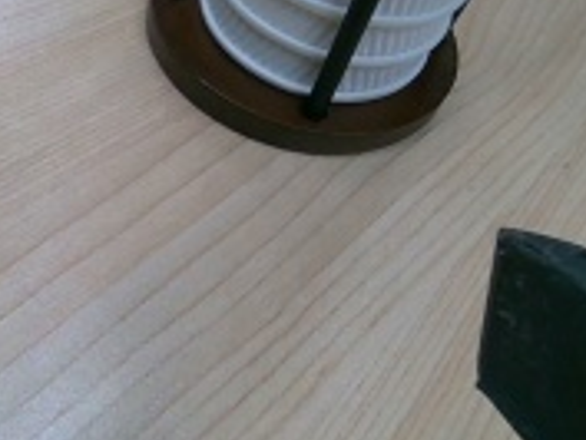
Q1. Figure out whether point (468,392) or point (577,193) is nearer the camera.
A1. point (468,392)

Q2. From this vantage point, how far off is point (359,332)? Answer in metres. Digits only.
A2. 0.200

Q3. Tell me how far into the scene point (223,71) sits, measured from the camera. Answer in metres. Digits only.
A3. 0.225

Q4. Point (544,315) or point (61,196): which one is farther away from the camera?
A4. point (61,196)

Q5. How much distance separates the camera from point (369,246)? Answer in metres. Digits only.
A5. 0.218

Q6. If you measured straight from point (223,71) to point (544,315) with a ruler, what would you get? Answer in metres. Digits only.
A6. 0.152

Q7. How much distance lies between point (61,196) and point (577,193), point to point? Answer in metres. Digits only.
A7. 0.168

